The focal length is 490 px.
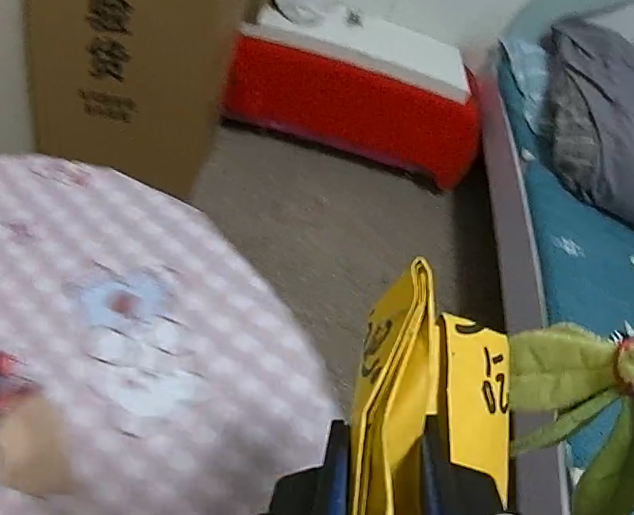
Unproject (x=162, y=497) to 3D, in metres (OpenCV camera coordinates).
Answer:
(-0.101, 0.146, 0.269)

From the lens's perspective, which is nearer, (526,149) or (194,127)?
(194,127)

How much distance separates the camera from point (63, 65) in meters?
0.95

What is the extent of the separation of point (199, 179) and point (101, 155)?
1.041 ft

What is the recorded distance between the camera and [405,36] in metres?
1.44

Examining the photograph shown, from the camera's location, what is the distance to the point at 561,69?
1.21 metres

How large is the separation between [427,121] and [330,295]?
23.08 inches

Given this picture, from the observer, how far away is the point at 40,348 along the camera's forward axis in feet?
0.99

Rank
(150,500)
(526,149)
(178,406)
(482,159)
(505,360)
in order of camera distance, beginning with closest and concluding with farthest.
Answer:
(505,360), (150,500), (178,406), (526,149), (482,159)

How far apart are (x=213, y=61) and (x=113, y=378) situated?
0.87 meters

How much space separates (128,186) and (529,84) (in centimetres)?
131.0

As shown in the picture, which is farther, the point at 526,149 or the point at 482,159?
the point at 482,159

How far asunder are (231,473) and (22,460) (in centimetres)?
14.2

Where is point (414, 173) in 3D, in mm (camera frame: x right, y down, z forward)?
(332, -295, 1655)

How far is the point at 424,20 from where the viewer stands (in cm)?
148.1

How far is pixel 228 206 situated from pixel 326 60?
1.590 ft

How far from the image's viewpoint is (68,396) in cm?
29.0

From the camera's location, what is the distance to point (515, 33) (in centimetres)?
142.4

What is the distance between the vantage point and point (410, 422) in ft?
0.35

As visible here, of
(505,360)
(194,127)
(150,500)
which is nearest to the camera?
(505,360)

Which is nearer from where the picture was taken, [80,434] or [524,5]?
[80,434]

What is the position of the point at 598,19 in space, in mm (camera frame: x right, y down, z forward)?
(904, -838, 1306)

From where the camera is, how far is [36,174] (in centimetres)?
38.7
